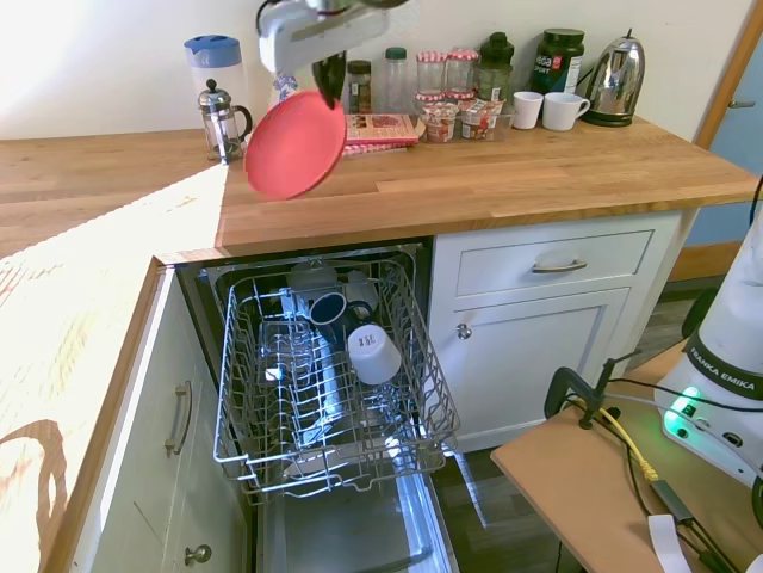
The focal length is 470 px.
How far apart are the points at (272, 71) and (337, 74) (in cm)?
12.0
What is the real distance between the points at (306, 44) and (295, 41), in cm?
1.9
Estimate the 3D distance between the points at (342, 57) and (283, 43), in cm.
11.5
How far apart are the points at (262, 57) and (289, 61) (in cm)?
3.5
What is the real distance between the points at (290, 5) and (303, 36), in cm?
4.0
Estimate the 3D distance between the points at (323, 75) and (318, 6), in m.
0.116
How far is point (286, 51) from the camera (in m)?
0.626
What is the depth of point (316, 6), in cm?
59.3
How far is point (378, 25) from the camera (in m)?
0.692
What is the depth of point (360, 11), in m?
0.658
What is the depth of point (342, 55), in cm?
69.9
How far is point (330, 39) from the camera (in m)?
0.657
